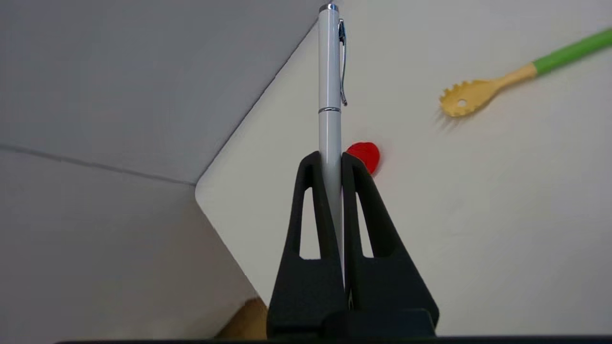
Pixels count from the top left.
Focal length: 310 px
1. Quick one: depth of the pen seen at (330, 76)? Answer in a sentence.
In this image, the depth of the pen seen at (330, 76) is roughly 12.0 centimetres.
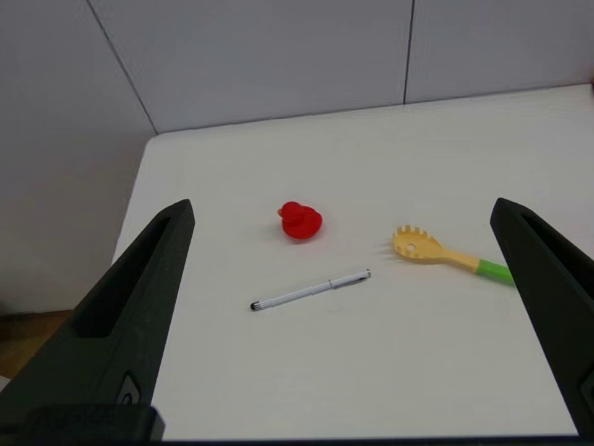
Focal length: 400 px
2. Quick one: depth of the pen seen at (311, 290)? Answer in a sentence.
In this image, the depth of the pen seen at (311, 290) is roughly 44.7 centimetres.
